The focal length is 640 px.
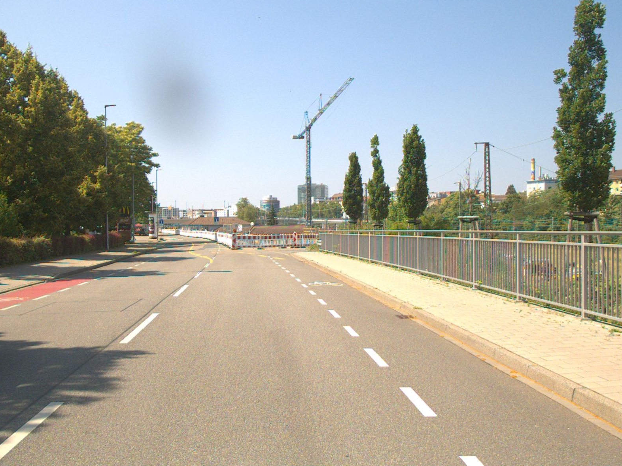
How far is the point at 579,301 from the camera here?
1039 centimetres

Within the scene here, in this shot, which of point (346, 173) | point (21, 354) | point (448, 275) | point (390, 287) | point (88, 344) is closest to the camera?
point (21, 354)

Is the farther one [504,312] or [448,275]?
[448,275]

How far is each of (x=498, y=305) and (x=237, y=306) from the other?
5012 millimetres

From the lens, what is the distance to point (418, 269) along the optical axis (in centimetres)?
2000

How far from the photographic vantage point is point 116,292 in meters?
16.1

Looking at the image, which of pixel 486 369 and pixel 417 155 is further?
pixel 417 155

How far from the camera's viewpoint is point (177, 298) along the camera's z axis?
46.4ft

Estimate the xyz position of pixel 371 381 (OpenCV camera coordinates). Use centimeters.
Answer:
(62, 146, 659)

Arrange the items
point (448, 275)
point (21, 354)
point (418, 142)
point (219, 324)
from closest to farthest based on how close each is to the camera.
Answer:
point (21, 354) → point (219, 324) → point (448, 275) → point (418, 142)

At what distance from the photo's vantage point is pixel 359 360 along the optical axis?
763 centimetres

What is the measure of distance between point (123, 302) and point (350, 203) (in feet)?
94.2

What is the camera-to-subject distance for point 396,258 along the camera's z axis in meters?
22.8

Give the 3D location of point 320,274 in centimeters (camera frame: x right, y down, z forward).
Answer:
(34, 139, 2242)

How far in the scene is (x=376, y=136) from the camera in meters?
34.3

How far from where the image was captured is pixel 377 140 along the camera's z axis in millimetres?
34378

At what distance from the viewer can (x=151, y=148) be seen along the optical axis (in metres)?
76.4

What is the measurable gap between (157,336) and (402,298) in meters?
6.15

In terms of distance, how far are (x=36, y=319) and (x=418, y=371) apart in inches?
287

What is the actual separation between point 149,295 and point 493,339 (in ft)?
29.3

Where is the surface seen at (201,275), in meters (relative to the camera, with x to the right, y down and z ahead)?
(-3.68, 1.37, 21.48)

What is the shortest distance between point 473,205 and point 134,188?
60.2 meters
